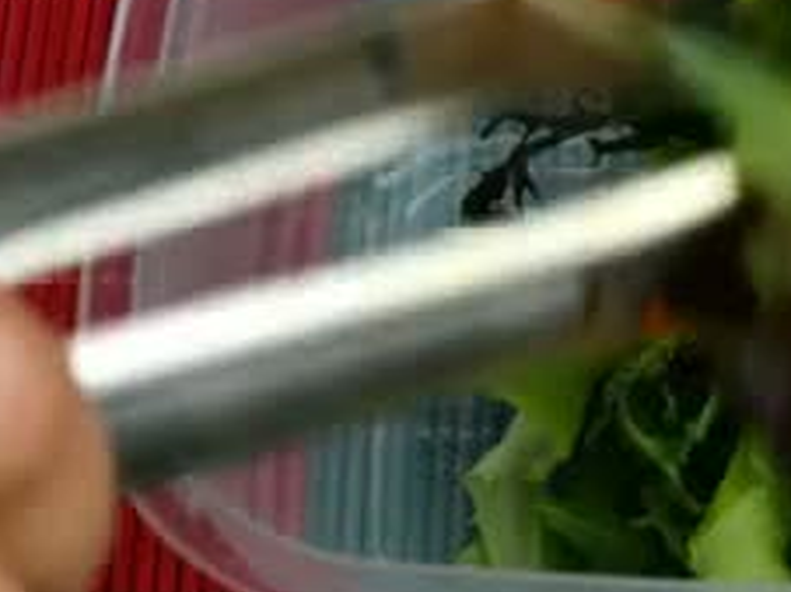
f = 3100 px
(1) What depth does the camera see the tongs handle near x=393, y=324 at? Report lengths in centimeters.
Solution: 34.3 cm
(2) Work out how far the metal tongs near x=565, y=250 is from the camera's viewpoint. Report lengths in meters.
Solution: 0.351 m
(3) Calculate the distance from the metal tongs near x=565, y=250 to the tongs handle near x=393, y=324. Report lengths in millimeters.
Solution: 21 mm
